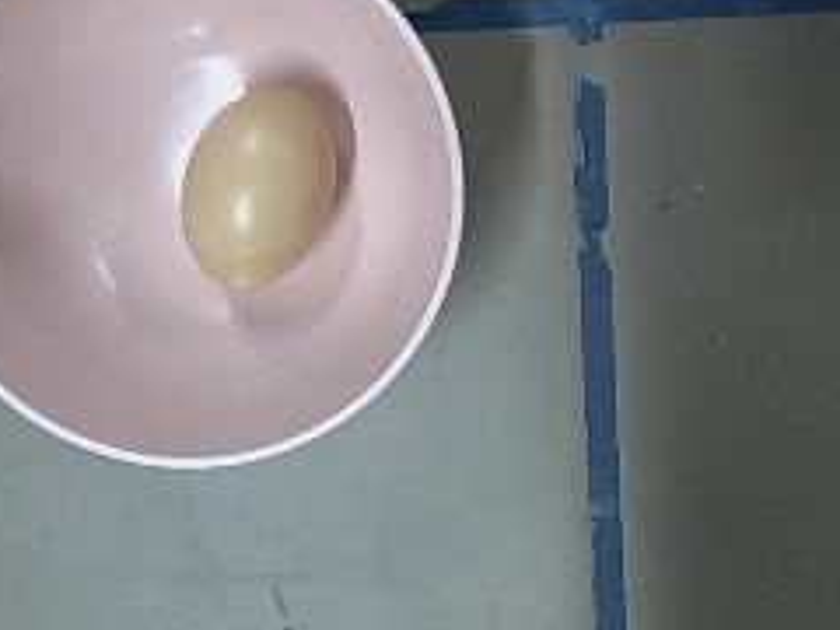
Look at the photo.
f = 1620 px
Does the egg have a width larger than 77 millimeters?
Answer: No
